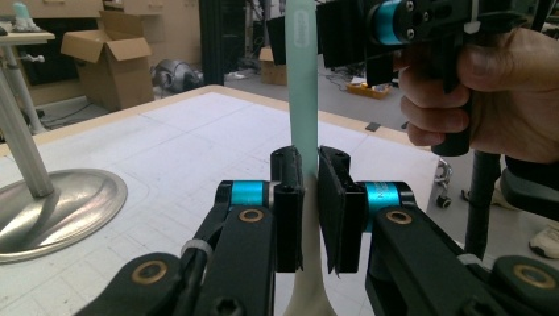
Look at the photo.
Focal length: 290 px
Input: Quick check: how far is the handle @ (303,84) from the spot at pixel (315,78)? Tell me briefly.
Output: 0.8 centimetres or so.
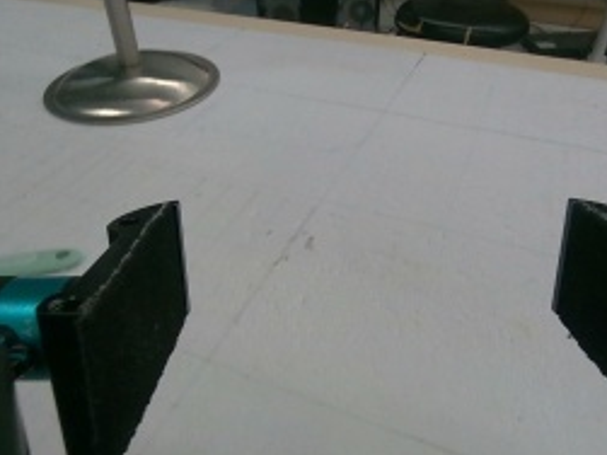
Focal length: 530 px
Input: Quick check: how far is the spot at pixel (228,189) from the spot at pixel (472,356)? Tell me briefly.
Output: 17.7 centimetres or so.
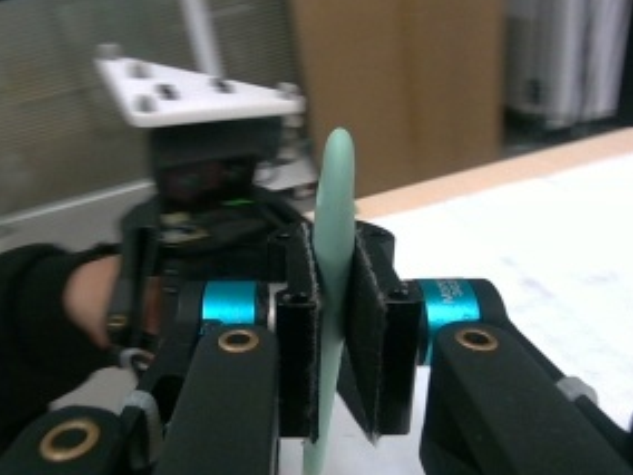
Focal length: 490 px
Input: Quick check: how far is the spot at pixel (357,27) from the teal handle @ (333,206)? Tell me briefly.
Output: 170.2 centimetres or so.
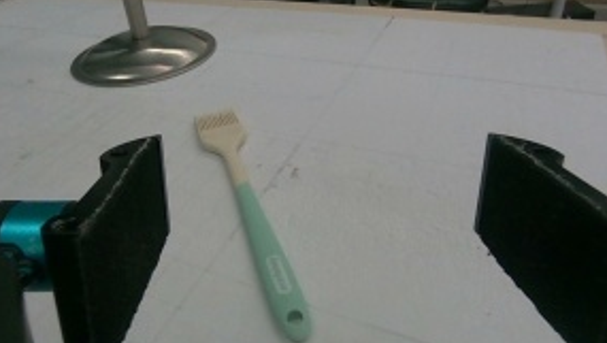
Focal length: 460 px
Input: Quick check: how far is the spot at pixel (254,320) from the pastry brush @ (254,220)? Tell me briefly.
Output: 6.1 centimetres or so.
